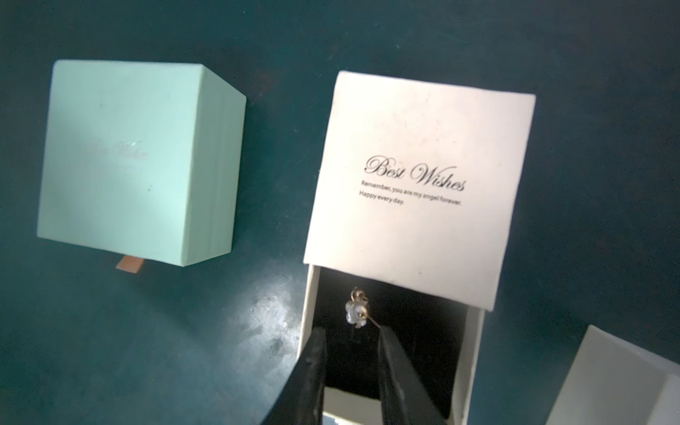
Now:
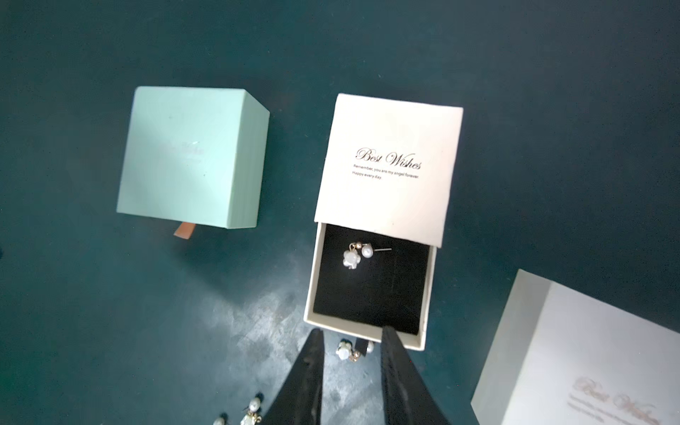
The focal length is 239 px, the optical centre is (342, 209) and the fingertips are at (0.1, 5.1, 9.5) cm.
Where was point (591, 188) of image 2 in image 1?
out of view
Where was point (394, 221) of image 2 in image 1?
[421, 269]
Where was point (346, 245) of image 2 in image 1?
[350, 295]
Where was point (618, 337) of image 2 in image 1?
out of view
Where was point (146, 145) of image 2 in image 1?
[70, 145]
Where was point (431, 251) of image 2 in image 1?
[477, 316]
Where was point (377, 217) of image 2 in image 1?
[397, 262]
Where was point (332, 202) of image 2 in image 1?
[328, 236]
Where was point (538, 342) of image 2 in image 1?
out of view
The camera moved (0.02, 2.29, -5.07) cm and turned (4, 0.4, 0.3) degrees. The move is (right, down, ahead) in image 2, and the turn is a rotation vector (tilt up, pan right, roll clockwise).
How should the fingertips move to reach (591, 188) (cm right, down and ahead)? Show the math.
Match in image 1: out of view, so can't triangulate
Estimated depth ≈ 16.4 cm
Right of the camera = (x − centre x) × depth ÷ focal length = (591 − 342) × 16.4 ÷ 239 = 17.1 cm
Down from the camera = (y − centre y) × depth ÷ focal length = (188 − 209) × 16.4 ÷ 239 = -1.4 cm
From the fingertips = (right, down, depth) − fingertips = (17.1, -1.4, 16.4) − (0.1, 5.1, 9.5) = (17.0, -6.5, 6.9) cm
Would closing now pinch that exact spot? no
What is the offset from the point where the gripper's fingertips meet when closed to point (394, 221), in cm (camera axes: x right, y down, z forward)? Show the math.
Match in image 1: (421, 269)
Lens distortion: small
Without the rotation = (421, 269) rotated by (-4, -0.4, -0.3) degrees = (421, 286)
Shift in y = 286 − 221 = 65 px
Pixels from centre = 286 − 209 = 77 px
Depth = (focal length × move down − pixels from centre × move ahead) ÷ shift = (239 × 2.29 − 77 × (-5.07)) ÷ 65 = (547.31 − (-390.39)) ÷ 65 = 937.7 ÷ 65 = 14.4 cm
Right of the camera = (x − centre x) × depth ÷ focal length = (394 − 342) × 14.4 ÷ 239 = 3.1 cm
Down from the camera = (y − centre y) × depth ÷ focal length = (221 − 209) × 14.4 ÷ 239 = 0.7 cm
From the fingertips = (right, down, depth) − fingertips = (3.1, 0.7, 14.4) − (0.1, 5.1, 9.5) = (3.0, -4.4, 4.9) cm
Would closing now pinch that exact spot? no
